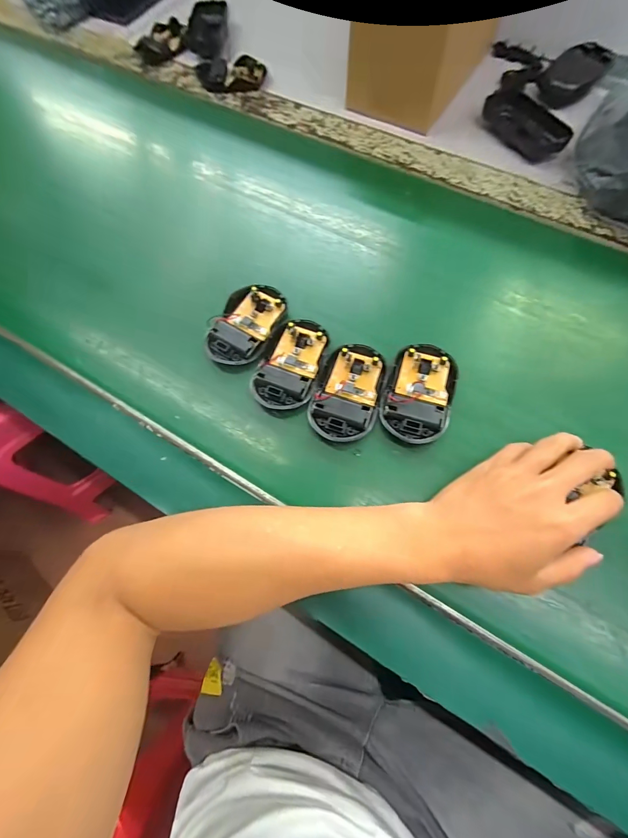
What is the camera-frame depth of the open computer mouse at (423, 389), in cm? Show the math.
Edge pixels: (429, 344), (407, 444)
Physical size across the view: about 9.1 cm
Size in the image = sqrt((429 - 407)^2 + (444 - 344)^2) = 102 px
Focal length: about 360 px
Distance from the camera = focal length * physical size / size in the image = 360 * 9.1 / 102 = 32.1 cm
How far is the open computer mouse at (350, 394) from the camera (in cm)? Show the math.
Edge pixels: (367, 346), (331, 443)
Physical size across the view: about 9.3 cm
Size in the image = sqrt((367 - 331)^2 + (443 - 346)^2) = 103 px
Distance from the camera = focal length * physical size / size in the image = 360 * 9.3 / 103 = 32.5 cm
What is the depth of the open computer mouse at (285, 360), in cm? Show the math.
Edge pixels: (303, 319), (272, 410)
Physical size across the view: about 9.1 cm
Size in the image = sqrt((303 - 272)^2 + (410 - 319)^2) = 96 px
Distance from the camera = focal length * physical size / size in the image = 360 * 9.1 / 96 = 34.1 cm
